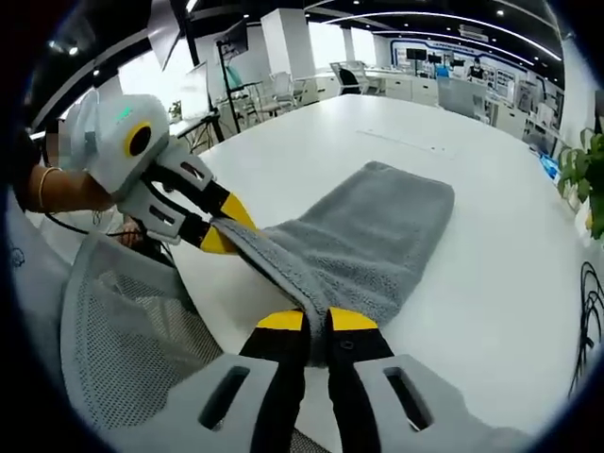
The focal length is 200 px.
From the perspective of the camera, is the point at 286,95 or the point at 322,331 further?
the point at 286,95

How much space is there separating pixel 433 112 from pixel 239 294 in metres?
0.985

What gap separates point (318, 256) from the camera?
0.754 ft

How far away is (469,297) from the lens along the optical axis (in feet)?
0.567

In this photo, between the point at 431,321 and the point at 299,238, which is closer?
the point at 431,321

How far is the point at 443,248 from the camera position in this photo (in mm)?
230

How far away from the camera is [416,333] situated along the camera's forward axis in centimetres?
16.5

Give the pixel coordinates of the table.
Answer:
[491,283]

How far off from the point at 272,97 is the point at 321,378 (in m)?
3.592

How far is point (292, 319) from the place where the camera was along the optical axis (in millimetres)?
91

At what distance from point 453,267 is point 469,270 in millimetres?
27

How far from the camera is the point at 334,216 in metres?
0.287

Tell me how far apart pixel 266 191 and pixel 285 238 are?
0.508ft

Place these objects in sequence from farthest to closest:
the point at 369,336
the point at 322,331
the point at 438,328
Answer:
1. the point at 438,328
2. the point at 322,331
3. the point at 369,336

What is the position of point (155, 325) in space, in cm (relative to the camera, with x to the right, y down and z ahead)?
(-18.8, 12.6, 15.9)

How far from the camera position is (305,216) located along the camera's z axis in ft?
0.980

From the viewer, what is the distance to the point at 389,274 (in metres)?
0.195

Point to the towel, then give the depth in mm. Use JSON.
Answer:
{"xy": [377, 236], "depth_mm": 244}

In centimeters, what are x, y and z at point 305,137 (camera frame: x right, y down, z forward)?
(-1.9, -25.1, 56.4)
